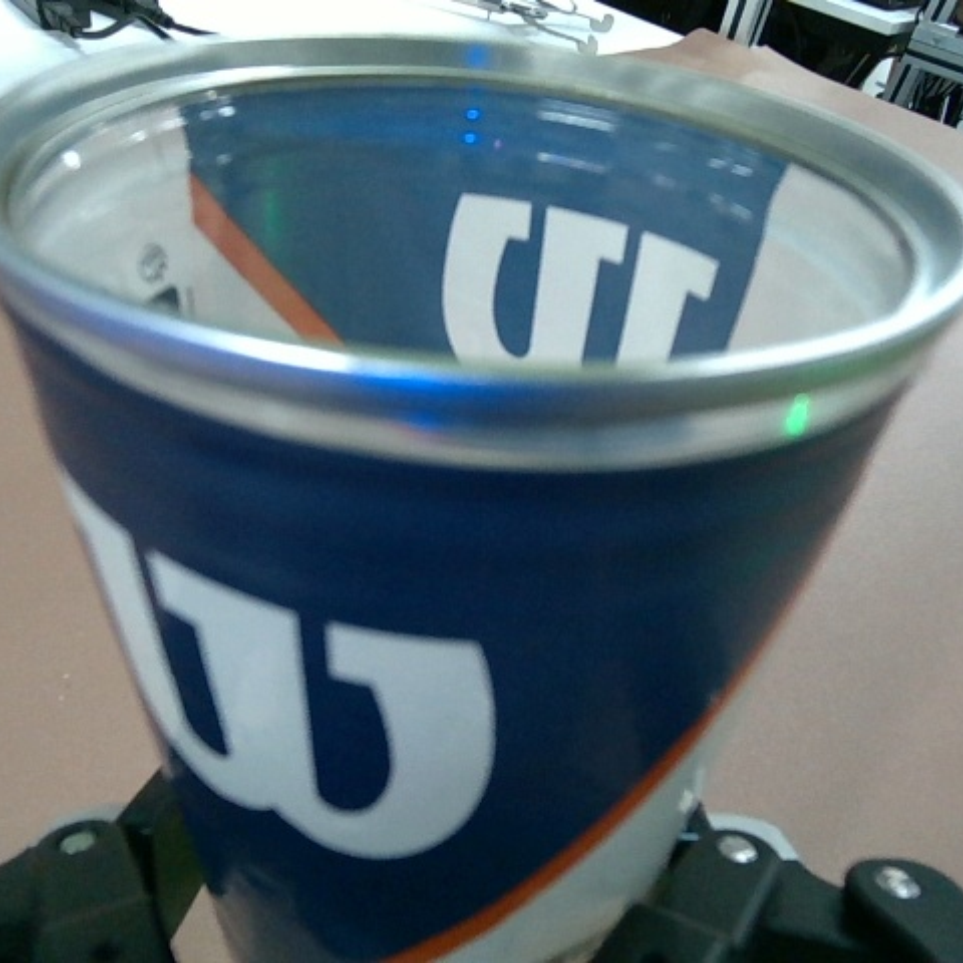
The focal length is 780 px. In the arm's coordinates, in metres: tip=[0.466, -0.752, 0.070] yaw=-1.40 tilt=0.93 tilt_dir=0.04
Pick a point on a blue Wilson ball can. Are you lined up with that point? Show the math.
Blue Wilson ball can: at (470, 372)
Where the gripper would land if lowered vertically: (400, 909)
Error right in the image ≈ -0.010 m, after correcting for the viewing angle (in raw pixels, the point is right of the landing spot)
Error up in the image ≈ -0.029 m, after correcting for the viewing angle (in raw pixels, the point is above the landing spot)
Image right, in the arm's axes = (cos(yaw), sin(yaw)) = (cos(-1.40), sin(-1.40)) = (0.170, -0.985)
Image up, in the arm's axes = (-sin(yaw), cos(yaw)) = (0.985, 0.170)
Move = error right × image right + error up × image up = -0.010 × (0.170, -0.985) + (-0.029) × (0.985, 0.170) = (-0.030, 0.005) m
New position = tip + move = (0.466, -0.752) + (-0.030, 0.005) = (0.436, -0.747) m
Distance to move = √((-0.030)² + 0.005²) = 0.030 m
Lined up (within 0.02 m)? 0.030 ≥ 0.02, so no
